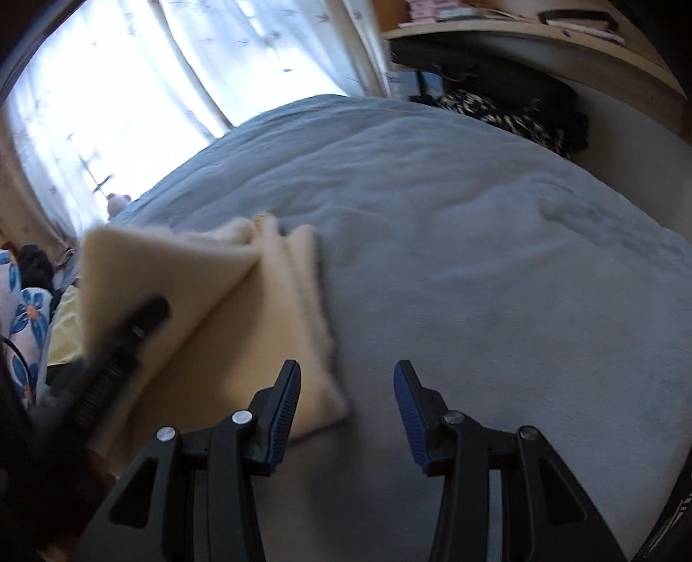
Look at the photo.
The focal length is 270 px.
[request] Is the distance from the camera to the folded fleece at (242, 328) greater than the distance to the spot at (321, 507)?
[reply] Yes
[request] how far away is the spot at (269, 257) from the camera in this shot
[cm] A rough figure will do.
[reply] 25 centimeters
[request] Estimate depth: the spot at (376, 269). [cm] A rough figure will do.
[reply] 25 centimeters
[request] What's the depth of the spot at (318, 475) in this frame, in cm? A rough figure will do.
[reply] 14 centimeters
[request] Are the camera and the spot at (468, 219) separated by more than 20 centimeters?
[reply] Yes
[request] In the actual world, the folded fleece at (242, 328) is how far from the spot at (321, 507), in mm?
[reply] 151 millimeters
